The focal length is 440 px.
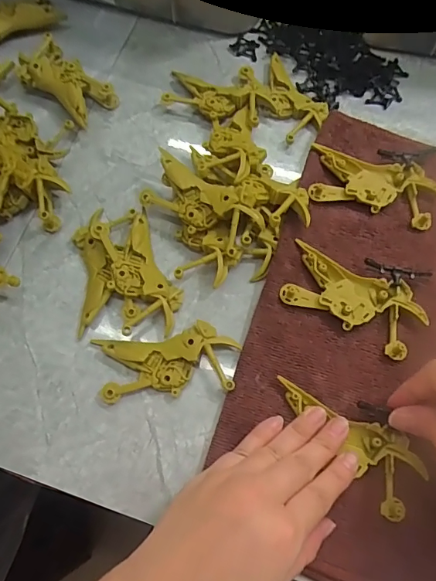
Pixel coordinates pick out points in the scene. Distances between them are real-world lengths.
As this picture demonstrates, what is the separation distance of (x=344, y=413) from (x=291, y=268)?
0.365 ft

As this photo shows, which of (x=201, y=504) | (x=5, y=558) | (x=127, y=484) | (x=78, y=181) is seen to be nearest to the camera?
(x=201, y=504)

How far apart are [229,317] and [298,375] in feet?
0.217

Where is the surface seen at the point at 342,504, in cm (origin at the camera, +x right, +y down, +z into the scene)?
(8.0, 13.8, 28.6)

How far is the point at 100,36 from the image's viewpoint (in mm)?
440

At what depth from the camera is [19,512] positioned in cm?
42.8

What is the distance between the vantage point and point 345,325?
1.046 feet

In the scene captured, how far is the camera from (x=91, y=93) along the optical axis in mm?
404

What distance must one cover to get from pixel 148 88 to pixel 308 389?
307mm

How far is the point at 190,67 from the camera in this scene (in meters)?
0.423

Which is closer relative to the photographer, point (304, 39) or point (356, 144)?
point (356, 144)

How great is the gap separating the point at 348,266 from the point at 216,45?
0.259 metres

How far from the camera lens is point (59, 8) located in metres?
0.442

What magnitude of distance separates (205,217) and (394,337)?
0.165 metres

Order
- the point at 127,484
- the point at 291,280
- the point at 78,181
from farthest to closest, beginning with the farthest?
1. the point at 78,181
2. the point at 291,280
3. the point at 127,484

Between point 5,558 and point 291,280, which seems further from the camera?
point 5,558

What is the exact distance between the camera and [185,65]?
42.3 cm

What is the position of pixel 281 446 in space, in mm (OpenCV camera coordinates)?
(40, 98, 278)

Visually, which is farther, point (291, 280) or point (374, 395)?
point (291, 280)

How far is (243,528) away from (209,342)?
0.127 meters

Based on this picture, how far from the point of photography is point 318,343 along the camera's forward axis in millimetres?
321

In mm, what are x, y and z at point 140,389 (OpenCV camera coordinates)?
(-55, 70, 313)

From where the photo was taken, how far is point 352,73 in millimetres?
411
